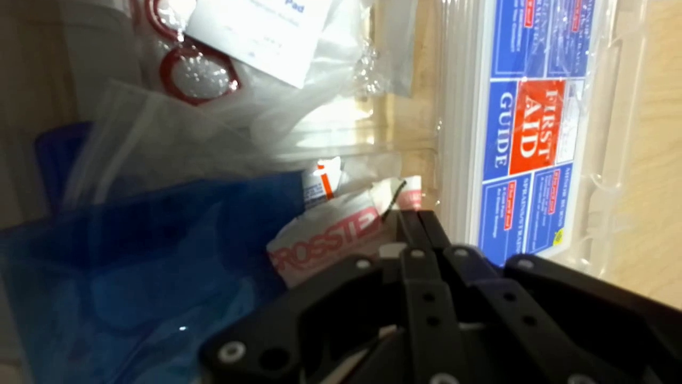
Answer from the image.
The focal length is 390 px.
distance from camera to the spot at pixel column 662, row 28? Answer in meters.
0.278 meters
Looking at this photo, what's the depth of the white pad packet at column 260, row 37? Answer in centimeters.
15.8 centimeters
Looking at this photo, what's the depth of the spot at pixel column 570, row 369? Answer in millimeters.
72 millimeters
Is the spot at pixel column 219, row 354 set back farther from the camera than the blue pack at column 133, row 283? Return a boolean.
False
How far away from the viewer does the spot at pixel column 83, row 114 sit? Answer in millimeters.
148 millimeters
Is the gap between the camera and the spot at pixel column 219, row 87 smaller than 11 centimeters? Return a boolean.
False
